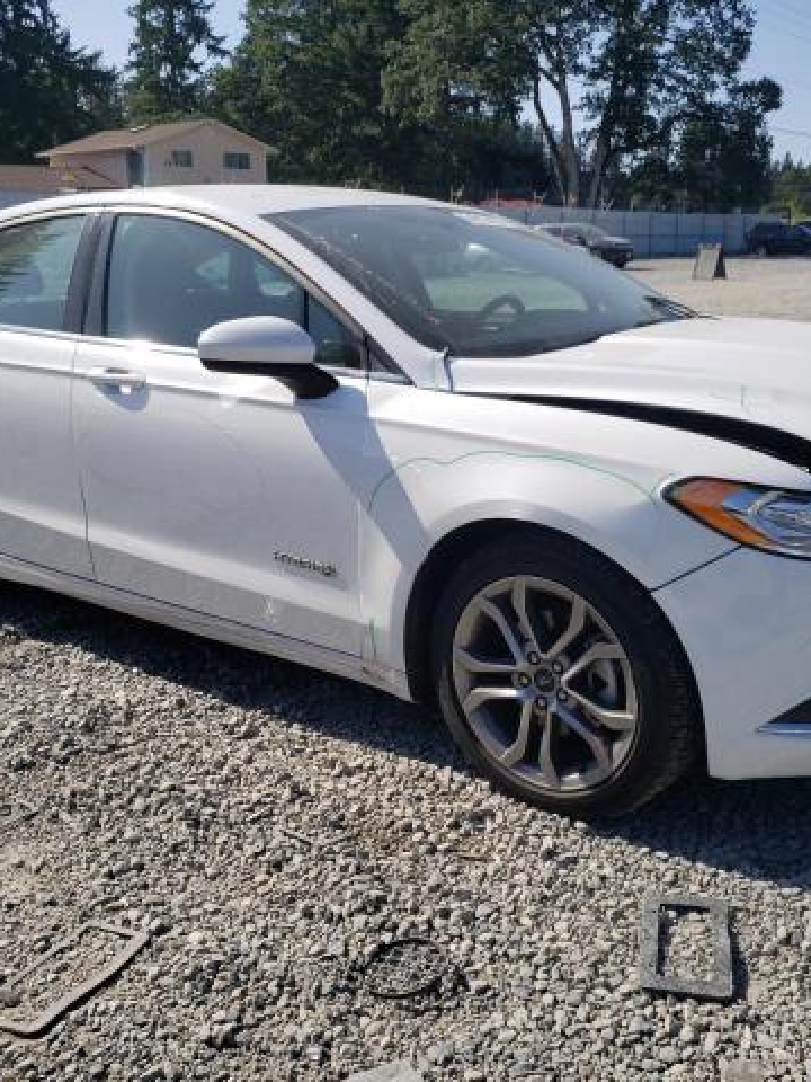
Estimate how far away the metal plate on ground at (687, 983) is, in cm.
258.8
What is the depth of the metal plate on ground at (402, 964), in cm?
254.9
